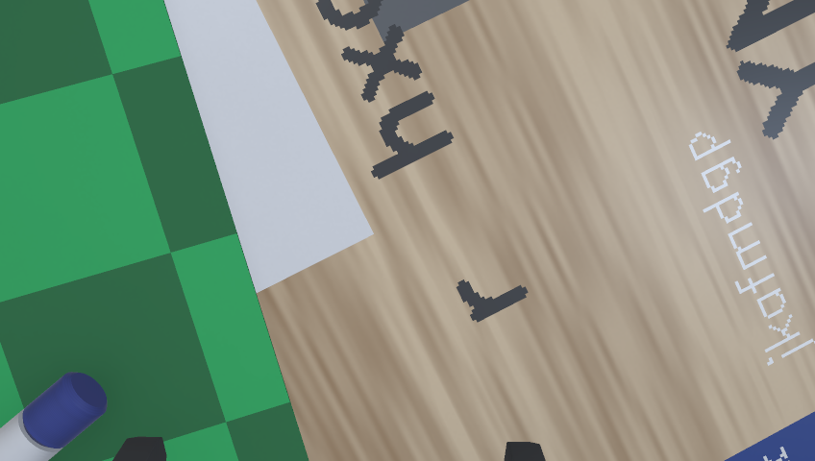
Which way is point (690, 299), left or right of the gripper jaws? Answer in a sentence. In the photo, point (690, 299) is found to the right of the gripper.
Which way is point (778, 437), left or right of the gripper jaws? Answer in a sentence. In the photo, point (778, 437) is found to the right of the gripper.
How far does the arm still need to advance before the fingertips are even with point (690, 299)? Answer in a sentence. Counting only the direction the gripper points, point (690, 299) is ahead of the jaw tips by 0.025 m.
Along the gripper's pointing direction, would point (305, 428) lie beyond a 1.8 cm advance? no
